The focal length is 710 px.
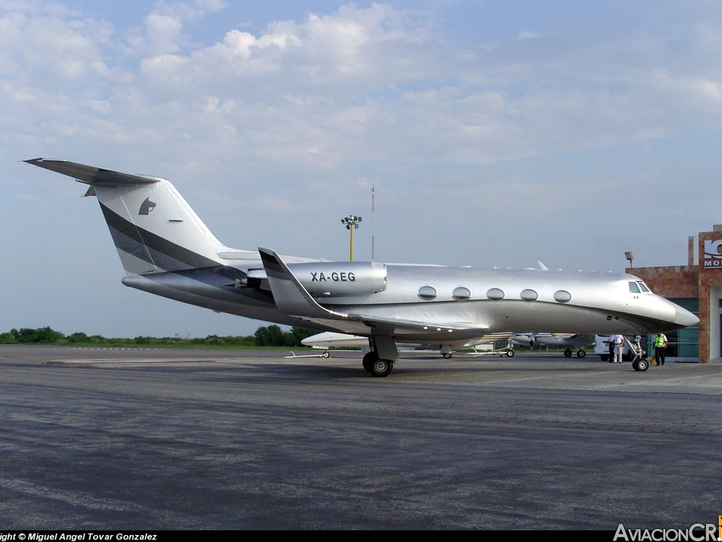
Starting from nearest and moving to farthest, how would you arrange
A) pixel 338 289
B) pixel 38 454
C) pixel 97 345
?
pixel 38 454, pixel 338 289, pixel 97 345

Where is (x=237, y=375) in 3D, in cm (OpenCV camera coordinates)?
(-371, 314, 2136)

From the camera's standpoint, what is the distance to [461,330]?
2078 centimetres

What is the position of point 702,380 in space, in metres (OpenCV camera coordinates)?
(9.42, 3.03, 19.61)

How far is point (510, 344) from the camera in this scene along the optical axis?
48.3 m

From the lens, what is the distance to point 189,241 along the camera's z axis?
2128cm

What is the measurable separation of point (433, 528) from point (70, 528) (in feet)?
8.04

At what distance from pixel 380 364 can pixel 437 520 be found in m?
15.9

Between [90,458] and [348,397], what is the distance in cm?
769

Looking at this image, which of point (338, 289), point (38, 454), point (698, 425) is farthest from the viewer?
point (338, 289)

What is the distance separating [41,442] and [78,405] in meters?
4.15

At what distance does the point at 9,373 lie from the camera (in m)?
21.3

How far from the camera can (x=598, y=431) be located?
960 cm

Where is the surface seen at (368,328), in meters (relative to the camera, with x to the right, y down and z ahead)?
(0.22, 1.63, 20.23)

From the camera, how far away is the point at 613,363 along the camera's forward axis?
32725 millimetres

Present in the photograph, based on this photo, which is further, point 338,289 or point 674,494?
point 338,289

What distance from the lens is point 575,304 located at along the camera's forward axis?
22.2 metres

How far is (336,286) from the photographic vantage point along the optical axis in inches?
810

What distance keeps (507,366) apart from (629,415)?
17.4 meters

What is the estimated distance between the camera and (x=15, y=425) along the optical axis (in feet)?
32.4

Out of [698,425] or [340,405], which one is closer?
[698,425]

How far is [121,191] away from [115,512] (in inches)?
685
